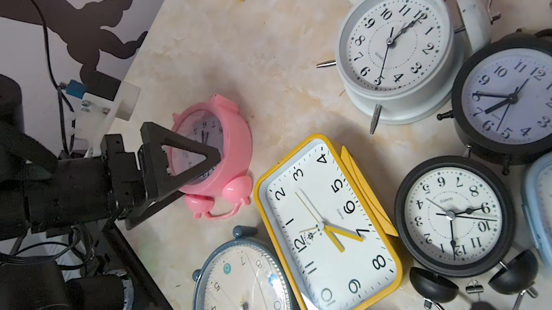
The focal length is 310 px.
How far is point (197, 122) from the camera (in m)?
0.384
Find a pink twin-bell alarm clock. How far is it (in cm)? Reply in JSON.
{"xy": [211, 123], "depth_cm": 37.5}
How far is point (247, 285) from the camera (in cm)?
30.9
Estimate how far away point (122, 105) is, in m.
0.329
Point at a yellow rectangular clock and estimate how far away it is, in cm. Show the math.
Location: (329, 225)
Edge pixels: (279, 257), (377, 200)
Size in the image = sqrt((377 - 279)^2 + (257 - 200)^2) = 113 px
Real size: about 10.6 cm
Distance = focal length * real size / size in the image = 310 * 10.6 / 113 = 29.1 cm
